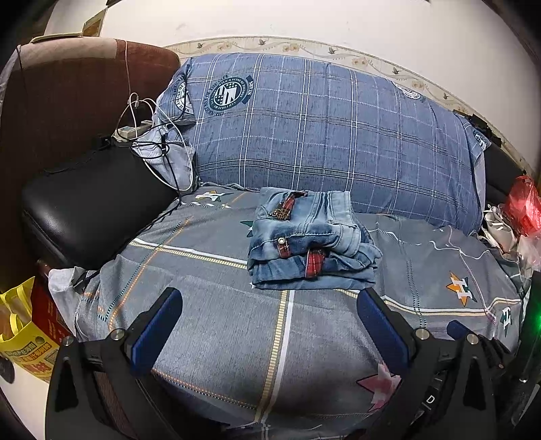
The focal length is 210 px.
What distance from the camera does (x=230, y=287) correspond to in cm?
27.3

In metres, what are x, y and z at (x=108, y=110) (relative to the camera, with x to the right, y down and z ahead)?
(-0.465, -0.337, 0.392)

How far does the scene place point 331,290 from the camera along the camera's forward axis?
0.276m

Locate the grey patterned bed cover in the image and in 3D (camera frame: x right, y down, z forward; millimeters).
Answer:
[216,325], at (-63, 117, 225)

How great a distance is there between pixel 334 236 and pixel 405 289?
6.84 inches

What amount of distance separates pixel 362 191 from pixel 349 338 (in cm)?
42.9

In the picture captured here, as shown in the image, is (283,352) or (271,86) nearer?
(283,352)

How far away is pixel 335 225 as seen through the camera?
0.277 metres

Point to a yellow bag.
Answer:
[20, 325]

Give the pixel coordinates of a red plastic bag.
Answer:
[524,203]

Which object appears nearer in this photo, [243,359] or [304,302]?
[243,359]

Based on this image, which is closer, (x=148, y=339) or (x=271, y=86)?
(x=148, y=339)

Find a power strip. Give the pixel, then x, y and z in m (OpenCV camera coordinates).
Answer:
(135, 130), at (-0.370, -0.267, 0.442)

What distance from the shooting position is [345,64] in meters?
0.596

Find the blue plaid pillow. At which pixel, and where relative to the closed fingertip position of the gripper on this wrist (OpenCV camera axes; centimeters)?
(331, 135), offset (16.9, -28.4, 37.8)

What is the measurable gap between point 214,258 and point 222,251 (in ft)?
0.064

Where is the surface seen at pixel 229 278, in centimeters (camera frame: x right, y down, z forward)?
(-5.7, 7.2, 28.5)

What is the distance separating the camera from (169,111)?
480mm

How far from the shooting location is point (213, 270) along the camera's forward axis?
295 millimetres

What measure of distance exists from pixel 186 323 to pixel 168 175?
37.0cm

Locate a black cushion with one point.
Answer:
(88,206)

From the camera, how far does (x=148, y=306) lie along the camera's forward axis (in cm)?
22.7

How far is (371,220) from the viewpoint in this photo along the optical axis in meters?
0.485
